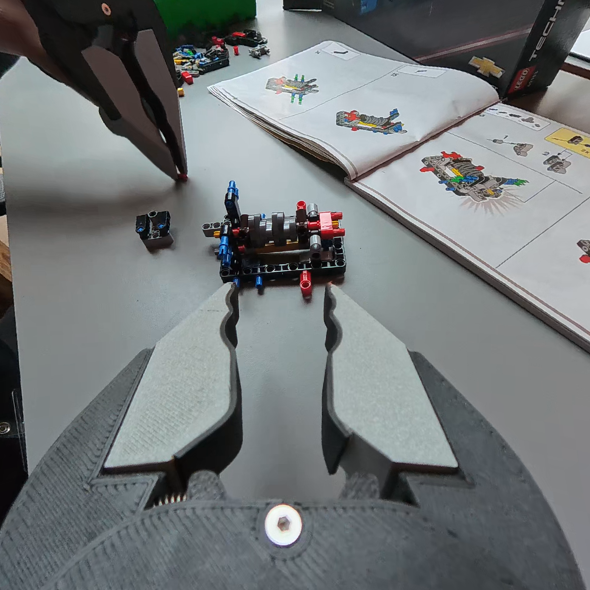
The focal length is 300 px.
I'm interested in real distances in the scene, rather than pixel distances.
> Please determine how far apart the spot at pixel [245, 9] and the spot at pixel [19, 63] are. Round it.
38 centimeters.
> Of the spot at pixel [129, 190] and the spot at pixel [245, 9], which one is farther from the camera?
The spot at pixel [245, 9].
> If I'm looking through this camera, how far away is the spot at pixel [150, 101]? Round it.
26 centimeters.
> Please compare the spot at pixel [21, 20] and the spot at pixel [194, 121] and say which is nearer to the camera.
The spot at pixel [21, 20].
> How far does the camera sit from the spot at pixel [426, 245]? Round it.
23 centimeters.
> How far from the camera would you say the spot at pixel [19, 63] is? Round it.
50 centimeters.
> The spot at pixel [21, 20] is how far from the spot at pixel [194, 121]? Round it.
16 centimeters.
